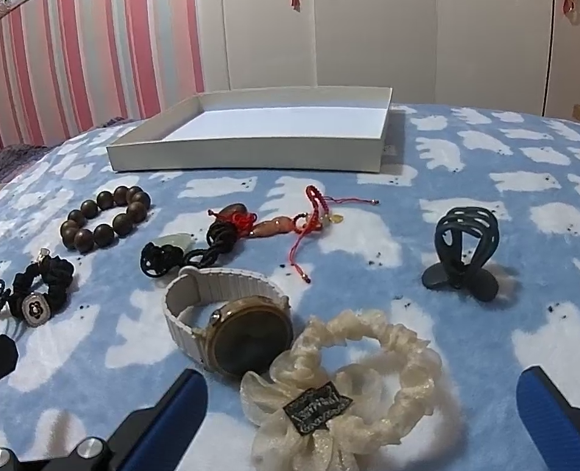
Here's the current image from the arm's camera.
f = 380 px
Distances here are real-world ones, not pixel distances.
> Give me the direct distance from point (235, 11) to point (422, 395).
~133.5 centimetres
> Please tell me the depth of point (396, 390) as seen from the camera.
~15.6 centimetres
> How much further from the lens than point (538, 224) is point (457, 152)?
~13.0 centimetres
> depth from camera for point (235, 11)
~113.0 centimetres
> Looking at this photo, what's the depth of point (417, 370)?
~12.7 centimetres
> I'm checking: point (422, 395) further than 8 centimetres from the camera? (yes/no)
Yes
